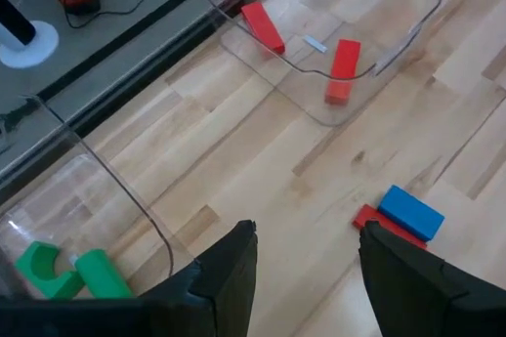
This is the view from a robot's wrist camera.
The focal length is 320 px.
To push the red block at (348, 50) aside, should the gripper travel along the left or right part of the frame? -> right
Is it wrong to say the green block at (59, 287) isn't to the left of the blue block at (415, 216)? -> yes
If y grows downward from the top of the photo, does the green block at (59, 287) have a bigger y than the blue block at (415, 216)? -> yes
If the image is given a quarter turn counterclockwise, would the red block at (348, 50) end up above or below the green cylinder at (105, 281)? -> above
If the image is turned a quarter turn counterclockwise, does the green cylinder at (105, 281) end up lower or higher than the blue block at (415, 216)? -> lower
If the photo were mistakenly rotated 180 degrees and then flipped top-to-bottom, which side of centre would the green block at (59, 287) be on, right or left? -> right
